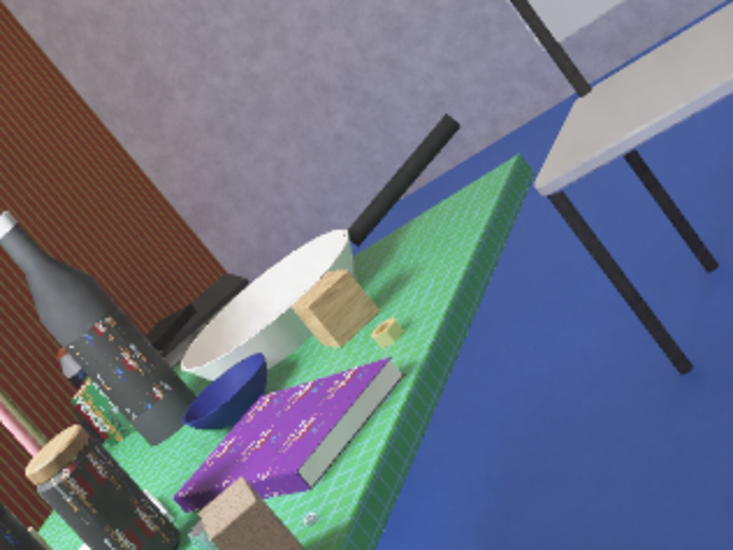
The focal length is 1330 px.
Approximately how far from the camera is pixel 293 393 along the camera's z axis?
1203 millimetres

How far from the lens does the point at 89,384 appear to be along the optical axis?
5.198 ft

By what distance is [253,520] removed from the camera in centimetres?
86.9

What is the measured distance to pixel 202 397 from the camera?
4.513ft

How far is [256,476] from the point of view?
1076mm
